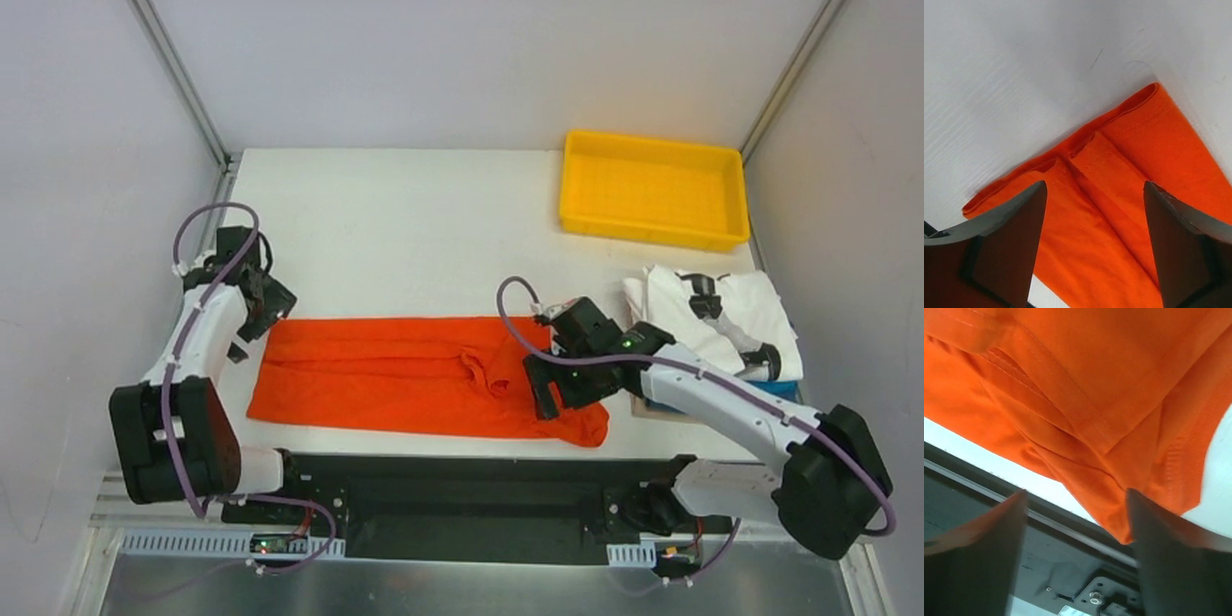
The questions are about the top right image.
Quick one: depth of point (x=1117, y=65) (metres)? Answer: 0.172 metres
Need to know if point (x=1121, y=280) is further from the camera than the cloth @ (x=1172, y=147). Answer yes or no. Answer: yes
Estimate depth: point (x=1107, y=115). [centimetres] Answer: 18.6 centimetres
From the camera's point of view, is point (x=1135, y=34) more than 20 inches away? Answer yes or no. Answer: no
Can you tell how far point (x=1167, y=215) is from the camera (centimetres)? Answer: 9.8 centimetres
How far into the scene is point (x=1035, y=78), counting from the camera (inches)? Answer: 7.1 inches
